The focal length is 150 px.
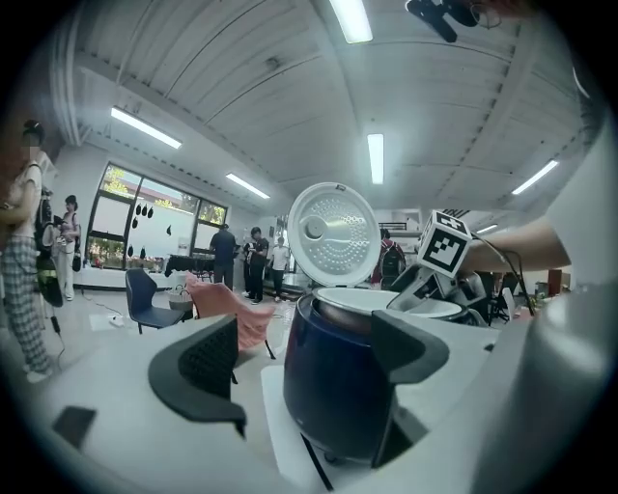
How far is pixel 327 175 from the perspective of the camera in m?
2.90

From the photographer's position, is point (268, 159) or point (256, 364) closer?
point (256, 364)

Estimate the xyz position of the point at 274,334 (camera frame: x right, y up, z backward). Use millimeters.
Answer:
(-469, -1270, -1830)

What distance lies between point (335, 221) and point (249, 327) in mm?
1180

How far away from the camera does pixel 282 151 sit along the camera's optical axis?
2304 mm

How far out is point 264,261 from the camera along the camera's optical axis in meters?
3.32

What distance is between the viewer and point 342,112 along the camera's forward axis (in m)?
1.43

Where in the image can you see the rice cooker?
(338, 387)

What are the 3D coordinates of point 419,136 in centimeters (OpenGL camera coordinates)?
(159.1, 154.3, -148.6)

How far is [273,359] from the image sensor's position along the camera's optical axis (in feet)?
4.18

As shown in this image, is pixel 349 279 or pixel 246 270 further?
pixel 246 270

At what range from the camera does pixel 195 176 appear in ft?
9.69

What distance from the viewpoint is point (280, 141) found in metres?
2.04

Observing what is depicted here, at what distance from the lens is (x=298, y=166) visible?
2.70 m

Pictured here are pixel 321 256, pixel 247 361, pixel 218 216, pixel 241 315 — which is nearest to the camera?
pixel 321 256

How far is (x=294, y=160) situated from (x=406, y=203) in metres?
3.01

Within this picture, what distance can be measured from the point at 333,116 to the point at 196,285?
7.703ft

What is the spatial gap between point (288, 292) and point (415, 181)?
4.24m
